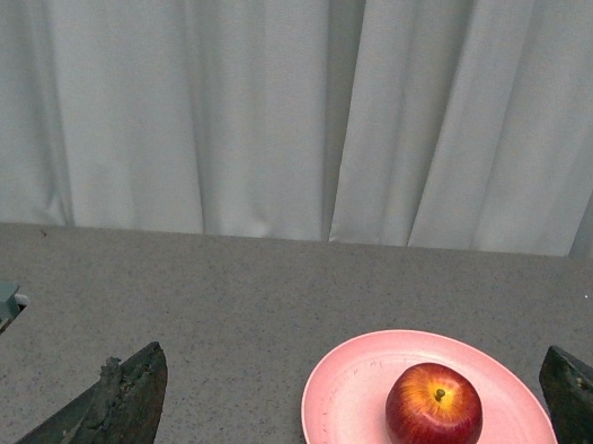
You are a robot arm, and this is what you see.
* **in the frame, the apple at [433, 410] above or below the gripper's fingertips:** Below
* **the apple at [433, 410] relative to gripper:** Right 3 inches, down 8 inches, forward 7 inches
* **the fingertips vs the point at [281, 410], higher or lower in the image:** Higher
